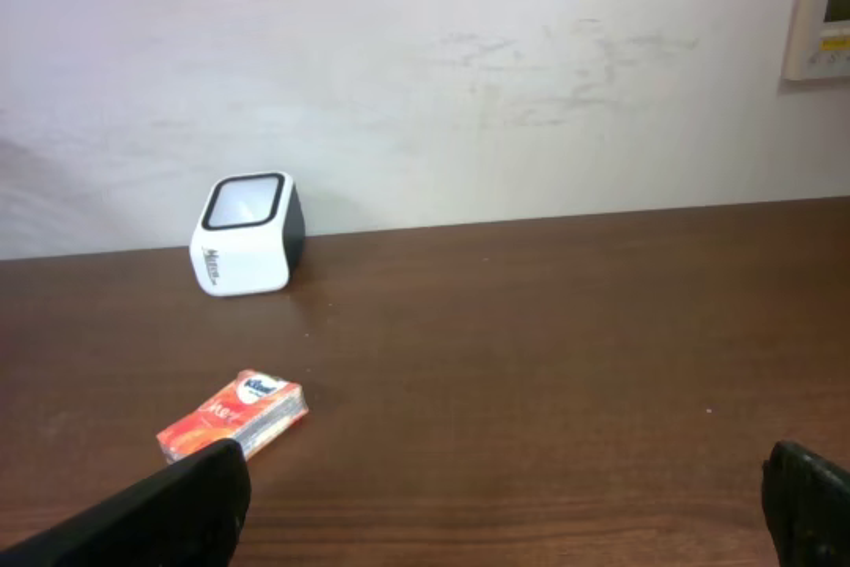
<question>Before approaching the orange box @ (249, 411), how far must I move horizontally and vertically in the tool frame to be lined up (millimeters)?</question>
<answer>It's 161 millimeters left and 139 millimeters down in the gripper's frame.</answer>
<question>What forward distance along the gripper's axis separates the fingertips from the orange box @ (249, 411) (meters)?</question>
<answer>0.188 meters along the approach axis.</answer>
